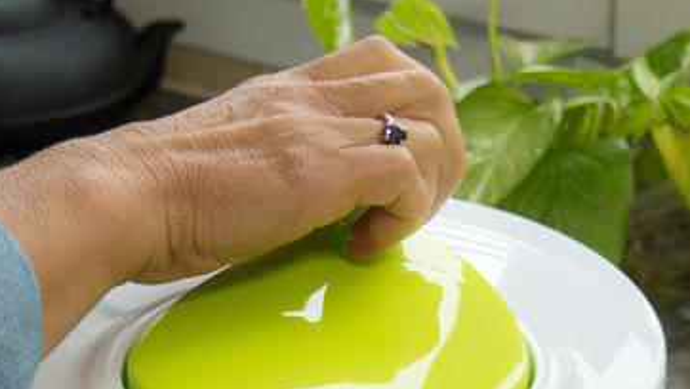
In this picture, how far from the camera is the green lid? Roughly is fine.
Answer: 808 mm
